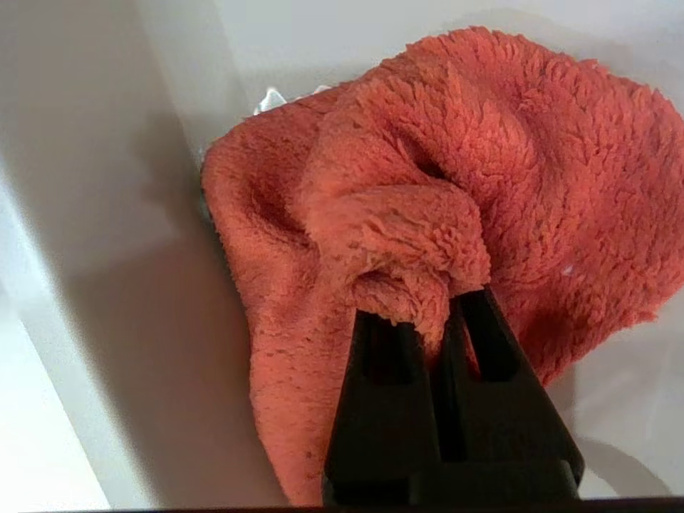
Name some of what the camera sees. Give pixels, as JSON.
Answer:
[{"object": "towel", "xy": [496, 164]}]

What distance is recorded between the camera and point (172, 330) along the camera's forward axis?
13.4cm

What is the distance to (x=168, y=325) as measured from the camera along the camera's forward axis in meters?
0.134

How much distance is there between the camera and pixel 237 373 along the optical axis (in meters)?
0.146

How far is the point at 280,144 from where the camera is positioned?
11.8 centimetres

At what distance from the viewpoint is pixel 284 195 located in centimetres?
11.8
